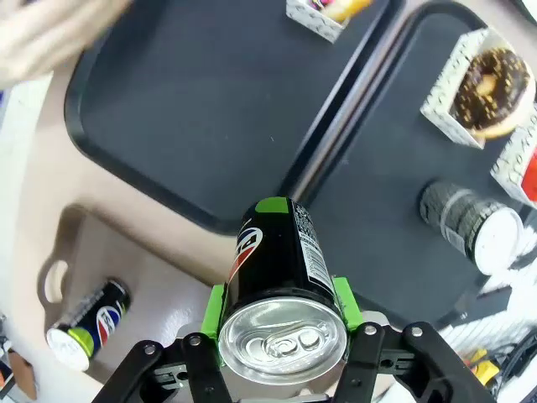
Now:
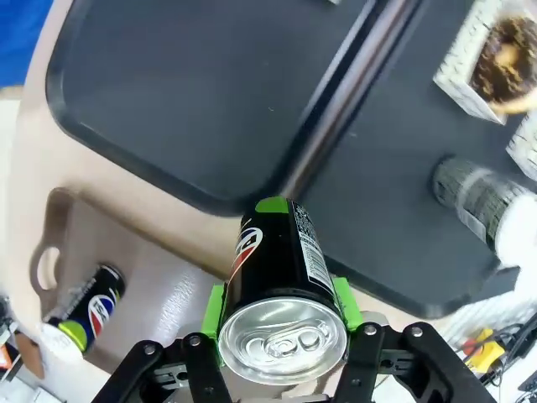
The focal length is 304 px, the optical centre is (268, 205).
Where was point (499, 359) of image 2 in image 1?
[494, 378]
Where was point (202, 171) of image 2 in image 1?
[209, 193]
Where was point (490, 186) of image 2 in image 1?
[469, 204]
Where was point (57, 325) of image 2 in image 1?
[66, 331]
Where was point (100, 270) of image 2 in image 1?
[107, 284]
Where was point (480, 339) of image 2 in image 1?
[474, 360]
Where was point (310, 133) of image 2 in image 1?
[308, 160]
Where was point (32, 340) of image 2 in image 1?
[25, 360]
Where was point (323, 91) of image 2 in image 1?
[319, 122]
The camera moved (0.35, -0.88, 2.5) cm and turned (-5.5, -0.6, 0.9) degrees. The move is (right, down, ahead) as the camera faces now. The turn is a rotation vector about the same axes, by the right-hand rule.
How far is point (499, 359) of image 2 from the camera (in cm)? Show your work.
In image 1: (494, 378)
Lens distortion: too large to triangulate
Estimated depth ~ 47.5 cm
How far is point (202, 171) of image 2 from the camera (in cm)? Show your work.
In image 1: (209, 193)
Lens distortion: small
Without the rotation = (209, 193) rotated by (5.5, 0.6, -0.9) degrees = (211, 165)
Disparity in x = 211 - 202 = 9 px, too small to triangulate
Estimated depth ~ 26.9 cm
